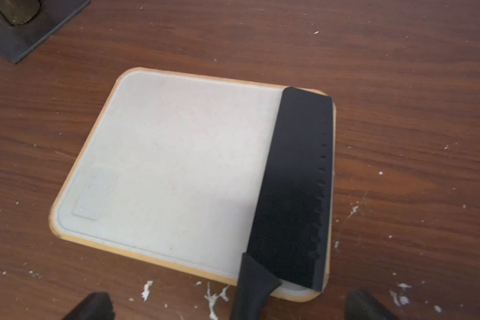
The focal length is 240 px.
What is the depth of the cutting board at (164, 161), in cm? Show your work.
Real size ≈ 20.8 cm
Edges: (140, 260), (187, 74)
Apparent size = sqrt((187 - 140)^2 + (260 - 74)^2) = 192 px
Depth = focal length * real size / apparent size = 240 * 20.8 / 192 = 26.0 cm
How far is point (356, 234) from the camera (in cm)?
21.3
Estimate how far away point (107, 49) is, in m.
0.350
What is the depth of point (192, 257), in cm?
21.2
